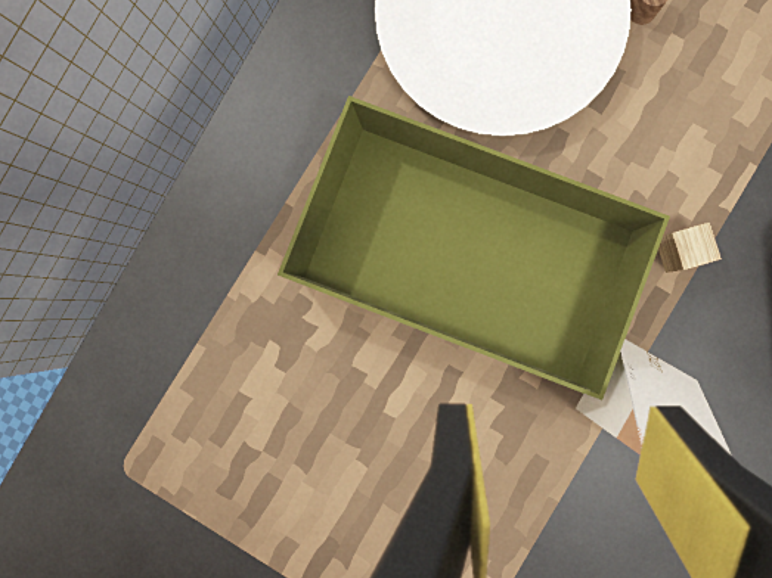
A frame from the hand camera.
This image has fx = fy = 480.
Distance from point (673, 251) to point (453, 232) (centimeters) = 17 centimetres
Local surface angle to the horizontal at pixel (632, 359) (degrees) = 62°
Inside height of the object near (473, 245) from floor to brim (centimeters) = 6 centimetres
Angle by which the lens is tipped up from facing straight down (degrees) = 7°
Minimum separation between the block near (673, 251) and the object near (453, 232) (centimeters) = 2 centimetres
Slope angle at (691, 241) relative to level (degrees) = 0°
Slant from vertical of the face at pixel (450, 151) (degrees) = 0°
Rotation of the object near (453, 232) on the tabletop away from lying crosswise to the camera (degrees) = 21°
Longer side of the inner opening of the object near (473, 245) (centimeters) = 24 centimetres
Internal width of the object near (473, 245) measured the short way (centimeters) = 13 centimetres
